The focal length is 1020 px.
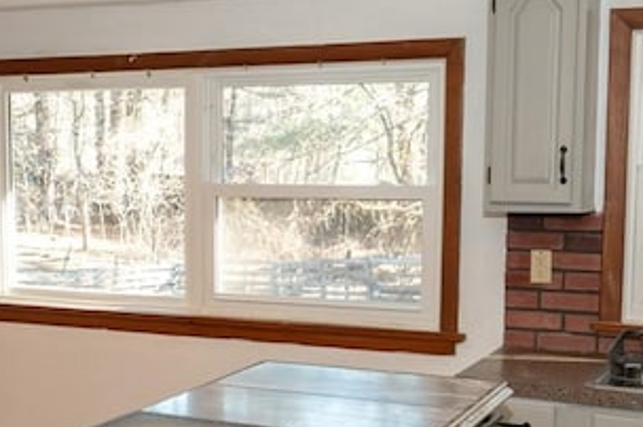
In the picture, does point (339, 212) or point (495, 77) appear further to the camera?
point (339, 212)

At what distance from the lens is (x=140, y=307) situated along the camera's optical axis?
13.0 feet

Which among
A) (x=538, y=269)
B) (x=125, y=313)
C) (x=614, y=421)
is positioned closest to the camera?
(x=614, y=421)

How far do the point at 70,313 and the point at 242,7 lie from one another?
1.38 meters

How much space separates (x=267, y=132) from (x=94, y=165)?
77 cm

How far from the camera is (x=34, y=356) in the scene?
163 inches

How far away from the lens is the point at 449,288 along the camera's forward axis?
3.49 meters

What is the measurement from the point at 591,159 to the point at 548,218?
0.85 ft

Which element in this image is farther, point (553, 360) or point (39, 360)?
point (39, 360)

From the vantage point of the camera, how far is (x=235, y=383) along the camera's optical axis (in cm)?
228

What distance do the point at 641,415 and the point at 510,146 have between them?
89cm

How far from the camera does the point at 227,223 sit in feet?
12.6

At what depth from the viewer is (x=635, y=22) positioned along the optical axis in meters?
3.21

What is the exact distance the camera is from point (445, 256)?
11.5 ft

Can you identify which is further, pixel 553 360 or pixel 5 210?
pixel 5 210

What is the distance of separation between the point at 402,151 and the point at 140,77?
107 cm

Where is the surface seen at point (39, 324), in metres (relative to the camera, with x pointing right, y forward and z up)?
(-1.15, 4.13, -0.45)

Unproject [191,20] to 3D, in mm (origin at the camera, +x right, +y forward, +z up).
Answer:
(-483, 3831, 714)

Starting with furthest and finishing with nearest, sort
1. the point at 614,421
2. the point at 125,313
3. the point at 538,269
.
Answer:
1. the point at 125,313
2. the point at 538,269
3. the point at 614,421

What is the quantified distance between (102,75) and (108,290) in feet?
2.78

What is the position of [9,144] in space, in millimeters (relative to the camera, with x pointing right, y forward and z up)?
(-1283, 4201, 281)

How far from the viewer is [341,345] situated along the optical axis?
3619mm

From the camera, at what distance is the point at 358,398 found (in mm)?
2148
